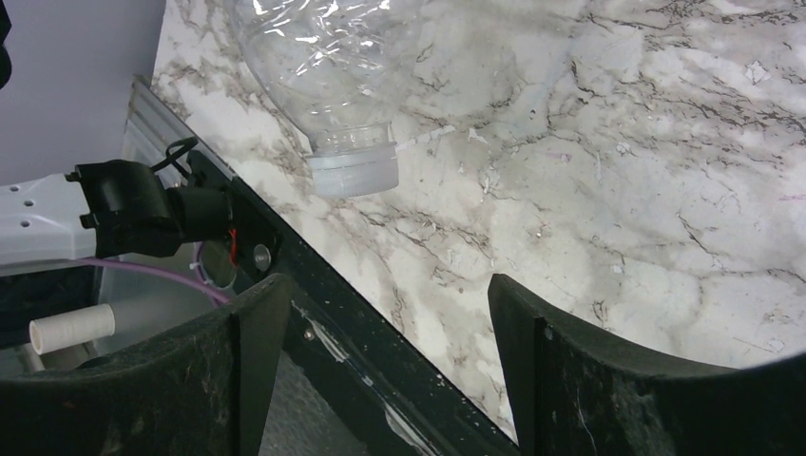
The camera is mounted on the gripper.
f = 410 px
- Hey, is the hand aimed at the bottle to within about 3cm?
- No
- Which direction and how far sideways to align the fingertips with the white cap at [356, 173]? Reply in plain English.
- Roughly 0.9cm left for the white cap at [356, 173].
- How far does the arm still need to advance before the fingertips are even with the white cap at [356, 173]? Reply in plain English.
- Approx. 2.3cm.
- Tell me how much farther the gripper must advance to line up with the bottle. Reply in plain English.
- 4.0cm ahead.
